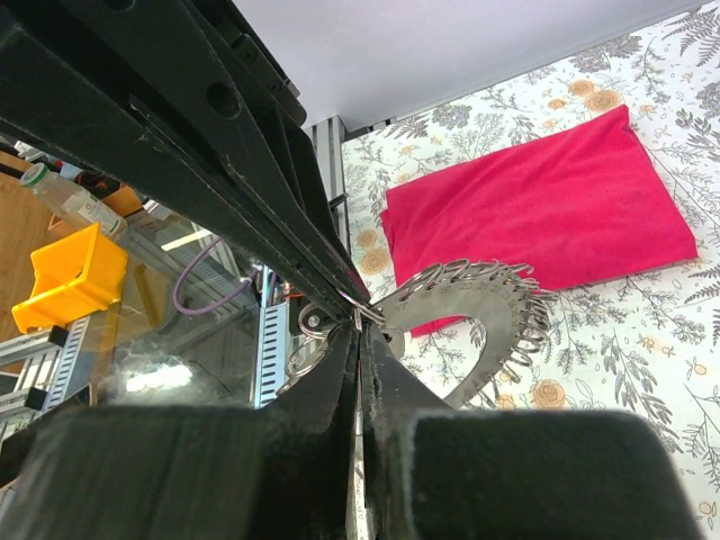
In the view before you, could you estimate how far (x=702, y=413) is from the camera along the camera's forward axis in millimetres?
349

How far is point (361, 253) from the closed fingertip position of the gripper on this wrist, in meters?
0.43

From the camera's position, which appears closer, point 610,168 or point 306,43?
point 610,168

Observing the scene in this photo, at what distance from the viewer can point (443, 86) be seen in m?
0.72

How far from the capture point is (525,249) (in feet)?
1.52

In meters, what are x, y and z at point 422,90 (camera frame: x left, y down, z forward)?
(-0.096, -0.305, 0.724)

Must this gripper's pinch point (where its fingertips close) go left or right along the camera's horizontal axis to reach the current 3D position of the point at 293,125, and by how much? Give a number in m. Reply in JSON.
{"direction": "left", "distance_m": 0.028}

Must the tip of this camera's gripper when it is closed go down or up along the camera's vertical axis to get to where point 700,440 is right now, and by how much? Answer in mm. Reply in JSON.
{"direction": "down", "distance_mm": 111}

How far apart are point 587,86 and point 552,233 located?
0.837ft

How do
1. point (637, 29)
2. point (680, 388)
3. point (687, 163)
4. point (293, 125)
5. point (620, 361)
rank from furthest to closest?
point (637, 29) > point (687, 163) > point (620, 361) > point (680, 388) > point (293, 125)

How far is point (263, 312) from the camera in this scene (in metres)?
0.58

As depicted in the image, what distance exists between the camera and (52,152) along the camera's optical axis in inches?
4.94

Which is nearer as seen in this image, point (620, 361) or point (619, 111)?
point (620, 361)

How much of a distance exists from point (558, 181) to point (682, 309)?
18.7 cm

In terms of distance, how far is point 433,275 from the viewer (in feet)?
0.54

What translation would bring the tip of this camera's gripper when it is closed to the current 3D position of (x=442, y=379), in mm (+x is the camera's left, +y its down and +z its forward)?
(-80, 87, 296)

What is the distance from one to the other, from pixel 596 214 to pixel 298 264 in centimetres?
41.2

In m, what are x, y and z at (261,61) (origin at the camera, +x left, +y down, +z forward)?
(0.035, -0.073, 0.150)

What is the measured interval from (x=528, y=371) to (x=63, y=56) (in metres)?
0.41

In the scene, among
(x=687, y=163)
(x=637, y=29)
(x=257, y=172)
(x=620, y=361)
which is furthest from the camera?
(x=637, y=29)

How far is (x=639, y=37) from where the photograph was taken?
587 mm

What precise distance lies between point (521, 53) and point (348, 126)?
0.30 metres

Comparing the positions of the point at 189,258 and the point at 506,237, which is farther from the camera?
the point at 189,258

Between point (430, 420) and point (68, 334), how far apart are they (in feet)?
2.79

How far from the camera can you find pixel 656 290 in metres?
0.41

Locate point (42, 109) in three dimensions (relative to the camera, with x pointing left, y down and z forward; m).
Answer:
(0.077, -0.040, 0.104)

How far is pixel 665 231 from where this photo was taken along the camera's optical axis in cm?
41.7
